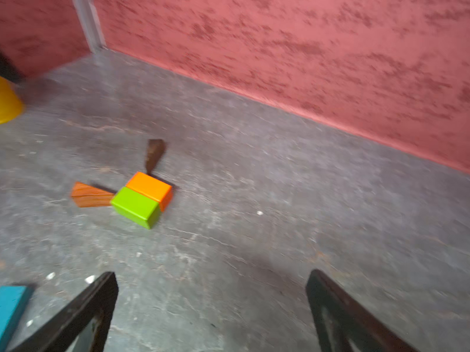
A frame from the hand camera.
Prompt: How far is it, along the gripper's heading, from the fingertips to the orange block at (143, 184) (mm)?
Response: 194 mm

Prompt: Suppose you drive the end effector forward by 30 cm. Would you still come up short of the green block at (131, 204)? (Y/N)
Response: N

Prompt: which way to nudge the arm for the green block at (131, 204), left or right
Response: left

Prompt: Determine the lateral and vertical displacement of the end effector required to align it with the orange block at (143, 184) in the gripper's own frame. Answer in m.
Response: left by 0.101 m, then down by 0.059 m

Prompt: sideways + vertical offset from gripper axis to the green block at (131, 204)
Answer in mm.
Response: left by 110 mm, then down by 72 mm

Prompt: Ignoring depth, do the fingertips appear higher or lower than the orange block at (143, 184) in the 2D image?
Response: lower

